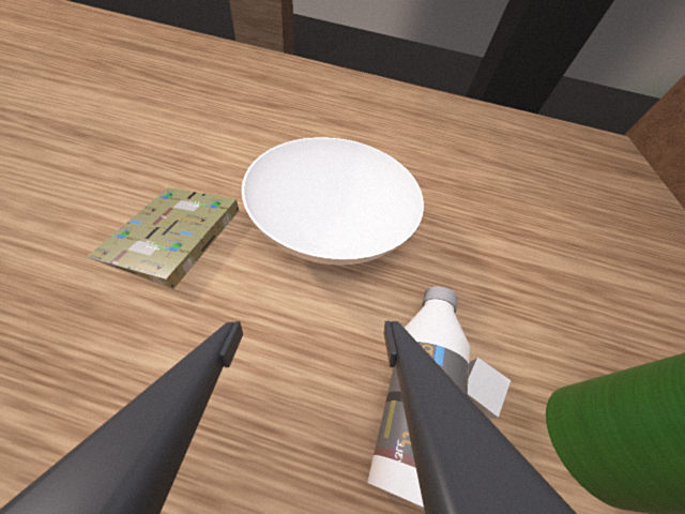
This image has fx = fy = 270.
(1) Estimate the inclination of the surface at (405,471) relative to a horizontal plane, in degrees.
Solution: 30
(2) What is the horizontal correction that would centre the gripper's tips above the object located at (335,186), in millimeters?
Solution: 188
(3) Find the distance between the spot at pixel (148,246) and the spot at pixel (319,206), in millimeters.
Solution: 190
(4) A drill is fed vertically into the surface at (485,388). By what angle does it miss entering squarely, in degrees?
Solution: 0
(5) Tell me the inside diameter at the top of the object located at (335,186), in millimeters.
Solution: 182
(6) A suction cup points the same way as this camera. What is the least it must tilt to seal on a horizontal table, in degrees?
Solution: 37
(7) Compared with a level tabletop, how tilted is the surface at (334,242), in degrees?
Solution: 0
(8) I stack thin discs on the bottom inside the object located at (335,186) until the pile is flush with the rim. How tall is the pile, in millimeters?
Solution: 60
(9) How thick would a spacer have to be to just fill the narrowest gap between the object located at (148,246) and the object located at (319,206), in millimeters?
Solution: 37
